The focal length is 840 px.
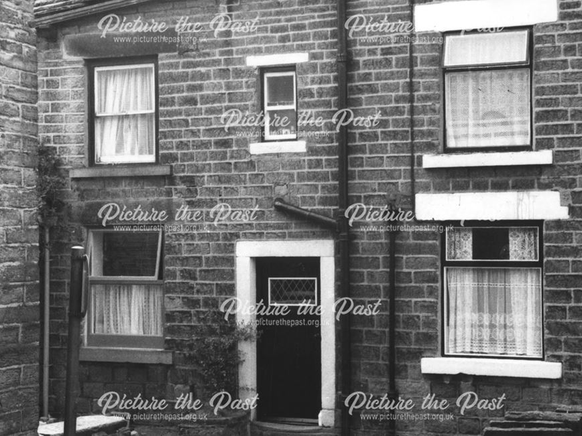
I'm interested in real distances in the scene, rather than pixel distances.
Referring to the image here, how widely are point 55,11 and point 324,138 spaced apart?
14.7ft

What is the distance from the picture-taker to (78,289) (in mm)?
5010

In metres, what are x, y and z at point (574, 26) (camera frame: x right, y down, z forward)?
(3.41, -2.31, 10.07)

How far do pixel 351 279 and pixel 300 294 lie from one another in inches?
34.5

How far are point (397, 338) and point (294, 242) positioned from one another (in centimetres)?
186

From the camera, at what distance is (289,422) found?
11454mm

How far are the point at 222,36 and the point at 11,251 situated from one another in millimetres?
6450

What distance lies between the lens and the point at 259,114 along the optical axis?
11.5 meters

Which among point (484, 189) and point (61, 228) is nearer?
point (484, 189)

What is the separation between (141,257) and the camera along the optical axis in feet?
39.9

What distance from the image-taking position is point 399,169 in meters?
10.8

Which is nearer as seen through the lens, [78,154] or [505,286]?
[505,286]

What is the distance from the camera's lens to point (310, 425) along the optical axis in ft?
37.0

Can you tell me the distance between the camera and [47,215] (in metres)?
12.2

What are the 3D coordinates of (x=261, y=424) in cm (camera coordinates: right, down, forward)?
(-39, 280, 1137)

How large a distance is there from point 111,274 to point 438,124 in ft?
17.1

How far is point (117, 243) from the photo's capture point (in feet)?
40.4

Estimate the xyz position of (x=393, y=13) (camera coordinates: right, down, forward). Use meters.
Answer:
(1.33, -2.64, 10.82)

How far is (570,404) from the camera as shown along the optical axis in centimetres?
999

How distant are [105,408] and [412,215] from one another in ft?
16.8
